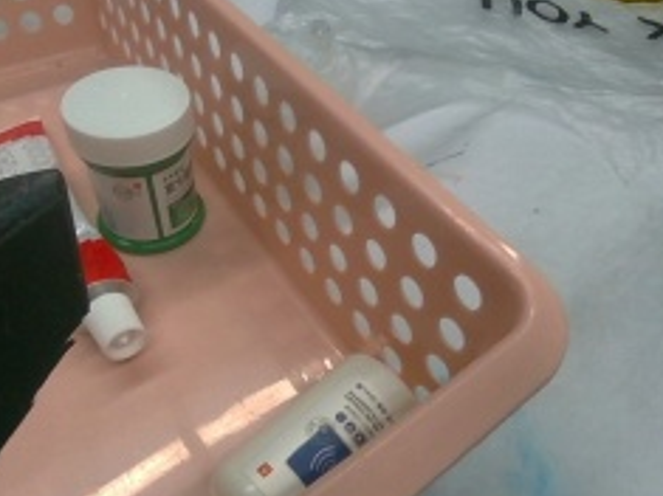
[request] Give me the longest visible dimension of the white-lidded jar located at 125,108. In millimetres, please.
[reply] Approximately 63 millimetres.
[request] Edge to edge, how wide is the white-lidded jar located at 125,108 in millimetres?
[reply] Approximately 31 millimetres.
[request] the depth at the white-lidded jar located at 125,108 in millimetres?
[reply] Approximately 194 millimetres.
